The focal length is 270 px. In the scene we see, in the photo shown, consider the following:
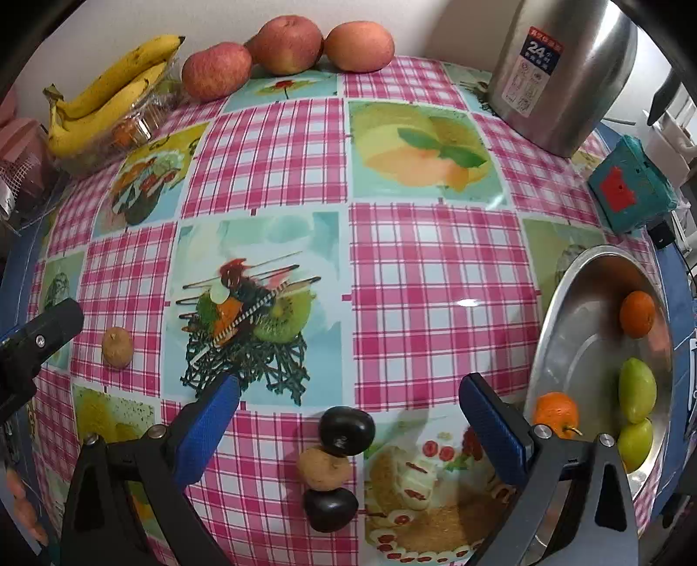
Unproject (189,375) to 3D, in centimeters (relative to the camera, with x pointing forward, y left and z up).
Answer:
(13.6, 9.5, -4.5)

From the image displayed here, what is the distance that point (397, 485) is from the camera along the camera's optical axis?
12.0 centimetres

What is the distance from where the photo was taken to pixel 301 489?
120 mm

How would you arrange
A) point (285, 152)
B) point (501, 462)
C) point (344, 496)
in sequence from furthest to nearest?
point (285, 152)
point (344, 496)
point (501, 462)

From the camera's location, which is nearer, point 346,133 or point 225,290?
point 225,290

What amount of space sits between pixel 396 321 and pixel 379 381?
0.109 feet

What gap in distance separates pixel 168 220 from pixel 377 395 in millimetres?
187

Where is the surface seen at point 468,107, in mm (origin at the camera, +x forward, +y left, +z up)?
(195, -120, 191)

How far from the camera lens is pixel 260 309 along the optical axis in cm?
14.5

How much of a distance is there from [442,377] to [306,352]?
0.247ft

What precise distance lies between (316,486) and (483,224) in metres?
0.18

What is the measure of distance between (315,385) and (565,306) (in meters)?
0.16

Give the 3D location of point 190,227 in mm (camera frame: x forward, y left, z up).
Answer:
(160, 110, 51)

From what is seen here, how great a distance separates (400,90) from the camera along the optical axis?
7.78 inches

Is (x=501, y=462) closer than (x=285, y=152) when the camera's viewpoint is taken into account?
Yes

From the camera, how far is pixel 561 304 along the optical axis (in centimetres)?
11.2

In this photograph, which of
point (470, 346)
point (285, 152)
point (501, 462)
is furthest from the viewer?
point (285, 152)

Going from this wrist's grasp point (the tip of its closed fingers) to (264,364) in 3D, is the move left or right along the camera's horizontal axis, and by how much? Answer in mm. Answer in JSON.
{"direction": "left", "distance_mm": 46}

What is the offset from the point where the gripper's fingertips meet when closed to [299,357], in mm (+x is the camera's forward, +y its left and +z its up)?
(10, 27, 6)

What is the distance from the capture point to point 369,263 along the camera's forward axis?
0.496 ft

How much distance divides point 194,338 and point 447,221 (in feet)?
0.57

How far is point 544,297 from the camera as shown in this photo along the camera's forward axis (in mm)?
145

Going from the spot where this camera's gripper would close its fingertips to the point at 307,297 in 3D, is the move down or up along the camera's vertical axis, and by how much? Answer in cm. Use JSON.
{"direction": "up", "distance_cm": 3.8}

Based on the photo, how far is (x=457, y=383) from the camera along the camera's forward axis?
0.439 feet

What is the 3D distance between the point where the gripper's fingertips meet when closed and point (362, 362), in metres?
0.01

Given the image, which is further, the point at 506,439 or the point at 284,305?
the point at 284,305

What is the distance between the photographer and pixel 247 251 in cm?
15.4
